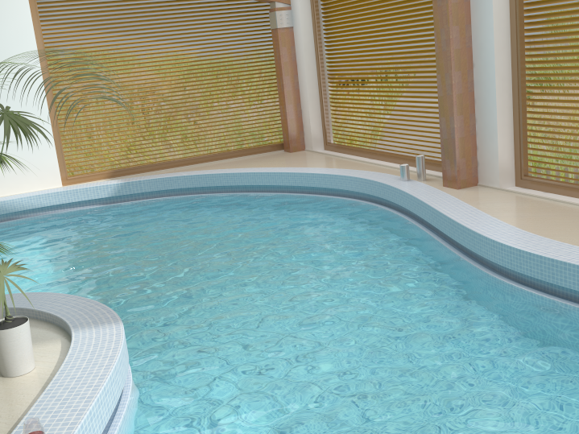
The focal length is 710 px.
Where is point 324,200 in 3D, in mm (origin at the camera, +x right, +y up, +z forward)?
(487, 221, 9852)

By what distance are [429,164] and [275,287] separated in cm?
416

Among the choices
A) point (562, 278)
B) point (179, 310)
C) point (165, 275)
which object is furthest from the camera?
point (165, 275)

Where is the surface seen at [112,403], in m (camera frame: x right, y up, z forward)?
(-1.04, -1.09, 4.15)

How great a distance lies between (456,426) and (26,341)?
2.66 m

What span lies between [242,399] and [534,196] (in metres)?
4.58

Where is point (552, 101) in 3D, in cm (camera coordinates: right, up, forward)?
(289, 126, 789)

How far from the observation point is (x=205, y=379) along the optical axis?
187 inches

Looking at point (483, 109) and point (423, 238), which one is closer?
point (423, 238)

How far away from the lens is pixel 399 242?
7450 mm

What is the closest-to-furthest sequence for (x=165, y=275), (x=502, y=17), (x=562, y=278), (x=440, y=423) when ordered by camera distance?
(x=440, y=423) < (x=562, y=278) < (x=165, y=275) < (x=502, y=17)

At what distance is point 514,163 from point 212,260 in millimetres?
3628

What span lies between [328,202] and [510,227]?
3.69 metres

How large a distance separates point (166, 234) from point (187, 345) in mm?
3691

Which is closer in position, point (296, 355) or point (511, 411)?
point (511, 411)

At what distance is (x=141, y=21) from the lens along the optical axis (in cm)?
1230

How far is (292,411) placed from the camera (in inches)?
166

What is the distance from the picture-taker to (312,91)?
12.6 metres

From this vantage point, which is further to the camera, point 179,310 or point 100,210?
point 100,210

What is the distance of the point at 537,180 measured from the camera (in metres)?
7.95

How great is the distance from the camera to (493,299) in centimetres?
563

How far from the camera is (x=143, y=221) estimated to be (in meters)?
9.77

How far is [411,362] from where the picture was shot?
4681 millimetres
